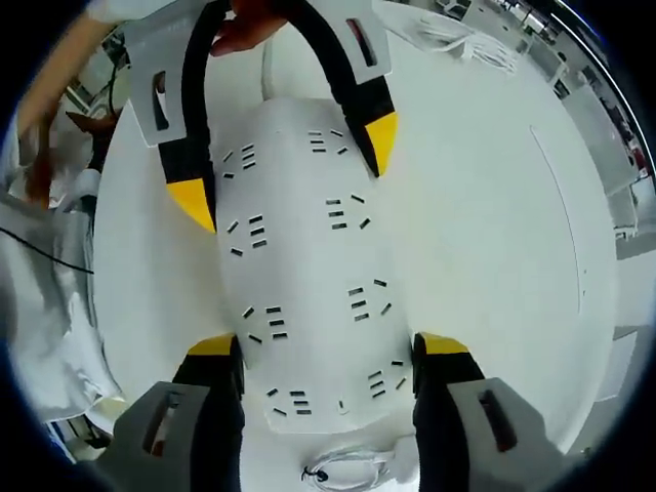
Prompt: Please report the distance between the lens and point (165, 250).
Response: 12.7 centimetres

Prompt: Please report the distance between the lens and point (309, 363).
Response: 9.0 centimetres

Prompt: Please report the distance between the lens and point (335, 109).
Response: 12.1 centimetres

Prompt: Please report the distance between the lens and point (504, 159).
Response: 15.9 centimetres

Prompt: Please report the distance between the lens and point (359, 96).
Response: 8.8 centimetres

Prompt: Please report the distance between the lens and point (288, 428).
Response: 8.7 centimetres

